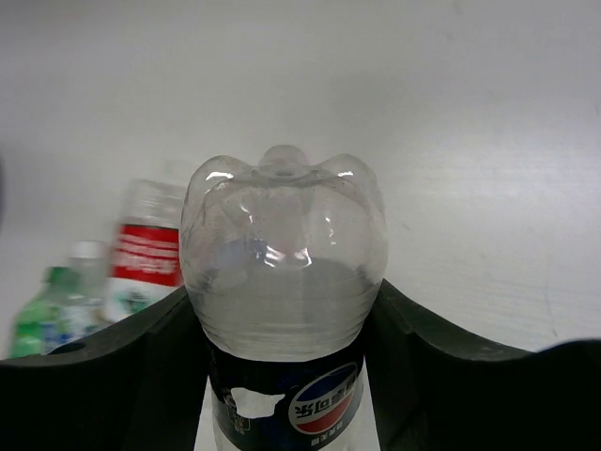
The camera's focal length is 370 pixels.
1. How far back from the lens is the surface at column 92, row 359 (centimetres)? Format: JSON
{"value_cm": 6.5}
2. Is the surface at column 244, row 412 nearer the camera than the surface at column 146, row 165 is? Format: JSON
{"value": true}
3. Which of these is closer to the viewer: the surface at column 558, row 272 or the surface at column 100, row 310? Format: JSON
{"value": "surface at column 558, row 272"}
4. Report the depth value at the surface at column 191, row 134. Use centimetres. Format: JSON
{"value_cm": 37.4}
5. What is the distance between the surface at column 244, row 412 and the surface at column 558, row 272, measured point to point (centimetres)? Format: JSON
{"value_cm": 24.3}
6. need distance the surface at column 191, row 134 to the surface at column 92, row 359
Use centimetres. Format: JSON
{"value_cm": 34.0}
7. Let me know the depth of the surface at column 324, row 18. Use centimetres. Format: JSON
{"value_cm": 32.9}
